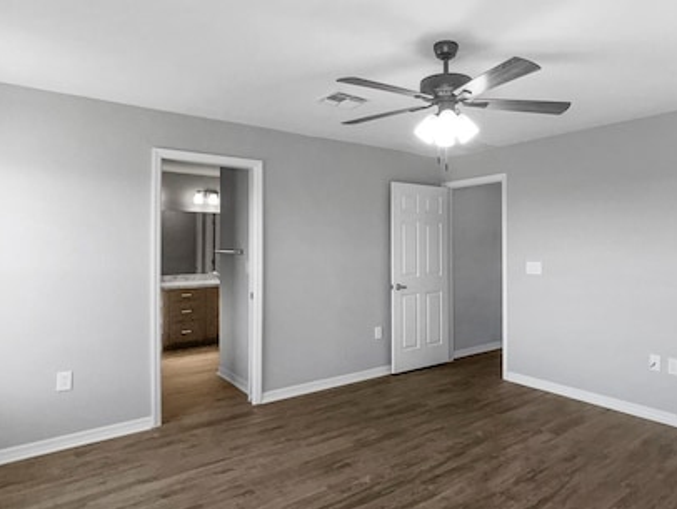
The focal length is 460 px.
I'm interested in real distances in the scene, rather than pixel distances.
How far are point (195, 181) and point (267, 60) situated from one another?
467cm

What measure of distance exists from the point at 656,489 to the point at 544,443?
0.75 metres

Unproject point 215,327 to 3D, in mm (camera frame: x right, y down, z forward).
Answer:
(-1625, 986, 6642)

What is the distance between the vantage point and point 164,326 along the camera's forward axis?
20.5 feet

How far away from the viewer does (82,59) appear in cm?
274

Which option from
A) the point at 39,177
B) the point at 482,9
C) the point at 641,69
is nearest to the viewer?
the point at 482,9

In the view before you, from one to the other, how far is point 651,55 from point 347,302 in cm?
330

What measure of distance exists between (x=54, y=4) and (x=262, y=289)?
2.59 meters

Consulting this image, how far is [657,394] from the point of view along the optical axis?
3423 millimetres

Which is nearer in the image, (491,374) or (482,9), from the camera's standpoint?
(482,9)

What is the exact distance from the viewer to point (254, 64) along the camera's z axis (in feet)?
8.85

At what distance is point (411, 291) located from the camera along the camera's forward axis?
497 centimetres

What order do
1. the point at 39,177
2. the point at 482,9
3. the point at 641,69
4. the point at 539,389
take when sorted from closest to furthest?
the point at 482,9
the point at 641,69
the point at 39,177
the point at 539,389

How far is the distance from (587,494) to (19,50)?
13.1 ft

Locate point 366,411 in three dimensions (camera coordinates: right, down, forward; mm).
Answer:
(263, 1302, 3923)

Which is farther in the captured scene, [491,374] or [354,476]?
[491,374]

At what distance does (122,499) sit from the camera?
2.78 metres

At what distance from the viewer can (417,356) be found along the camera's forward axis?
16.5 ft

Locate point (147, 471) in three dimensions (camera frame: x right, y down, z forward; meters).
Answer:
(-1.15, 1.33, 3.09)

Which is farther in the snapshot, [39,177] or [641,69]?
[39,177]

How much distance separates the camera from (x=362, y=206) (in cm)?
475

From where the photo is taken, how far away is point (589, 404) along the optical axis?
3.84 m

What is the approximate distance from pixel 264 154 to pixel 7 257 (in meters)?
1.96
